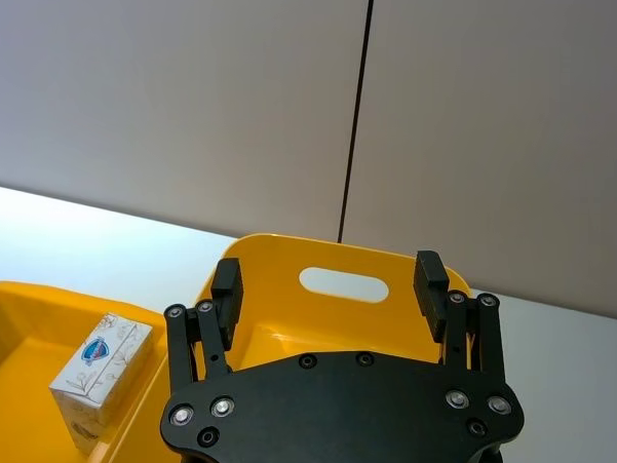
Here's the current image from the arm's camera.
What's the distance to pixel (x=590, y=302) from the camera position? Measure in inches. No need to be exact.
17 in
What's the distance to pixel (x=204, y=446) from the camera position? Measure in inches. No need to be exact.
4 in
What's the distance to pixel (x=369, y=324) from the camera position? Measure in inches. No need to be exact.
15 in
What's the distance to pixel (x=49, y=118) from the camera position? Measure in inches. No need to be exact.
19 in
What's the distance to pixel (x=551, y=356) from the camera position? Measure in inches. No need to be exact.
16 in
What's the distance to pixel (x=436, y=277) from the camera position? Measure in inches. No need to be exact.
7 in
